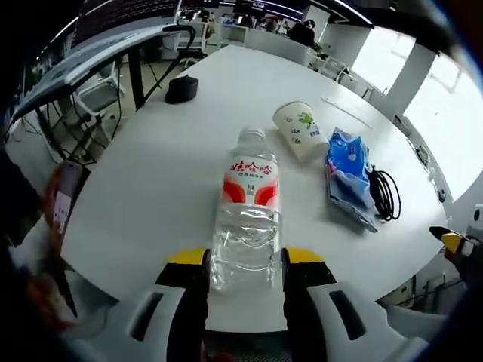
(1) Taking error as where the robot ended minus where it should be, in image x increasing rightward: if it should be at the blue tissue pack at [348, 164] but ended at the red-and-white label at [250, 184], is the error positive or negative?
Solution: negative
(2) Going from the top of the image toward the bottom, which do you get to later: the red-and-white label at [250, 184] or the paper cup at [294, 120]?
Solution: the red-and-white label
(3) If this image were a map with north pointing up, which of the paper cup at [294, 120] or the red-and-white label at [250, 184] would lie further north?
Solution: the paper cup
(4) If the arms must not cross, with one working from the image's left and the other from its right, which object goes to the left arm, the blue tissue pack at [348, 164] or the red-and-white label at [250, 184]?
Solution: the red-and-white label
